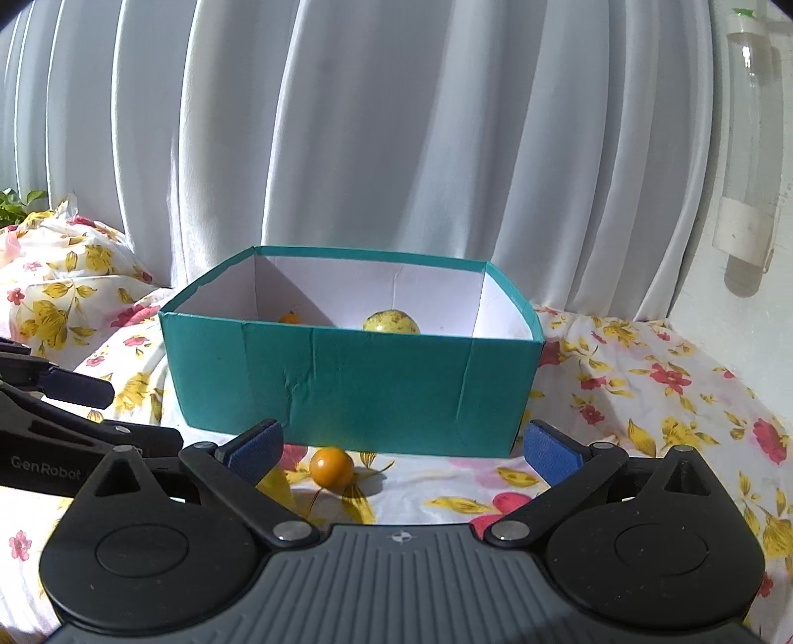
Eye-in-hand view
Operator: Width across the small yellow-orange round fruit, please. [mm]
Robot: 33
Operator: What is the depth value of the small yellow-orange round fruit? [mm]
Robot: 232
